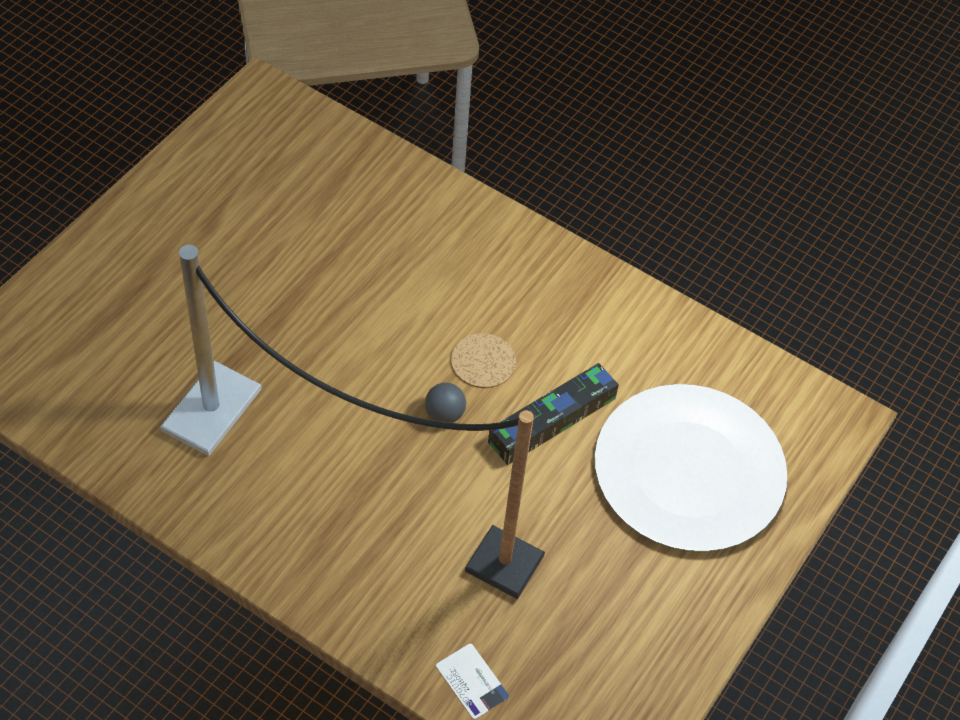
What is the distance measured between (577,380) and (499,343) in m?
0.137

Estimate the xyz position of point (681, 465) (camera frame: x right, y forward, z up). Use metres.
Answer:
(0.273, 2.194, -0.143)

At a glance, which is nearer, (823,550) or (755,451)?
(755,451)

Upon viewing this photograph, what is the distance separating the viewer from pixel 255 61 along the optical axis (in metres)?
2.582

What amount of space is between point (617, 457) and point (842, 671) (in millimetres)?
963

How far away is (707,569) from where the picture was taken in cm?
211.1

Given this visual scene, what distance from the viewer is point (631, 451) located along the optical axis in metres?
2.200

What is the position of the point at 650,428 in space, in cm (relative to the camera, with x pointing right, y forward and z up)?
(23.4, 222.4, -9.4)

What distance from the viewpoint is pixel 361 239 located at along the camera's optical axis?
94.07 inches

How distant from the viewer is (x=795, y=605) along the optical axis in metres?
2.982

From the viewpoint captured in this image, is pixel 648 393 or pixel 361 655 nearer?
pixel 361 655

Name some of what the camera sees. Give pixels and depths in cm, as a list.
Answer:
- ball (445, 402): 217.2 cm
- plate (691, 467): 219.3 cm

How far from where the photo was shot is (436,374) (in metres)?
2.261

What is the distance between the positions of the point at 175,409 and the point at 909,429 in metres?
1.633

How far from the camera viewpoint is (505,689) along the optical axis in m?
2.001

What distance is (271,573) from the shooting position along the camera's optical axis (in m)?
2.073

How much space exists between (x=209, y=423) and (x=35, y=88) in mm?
1702
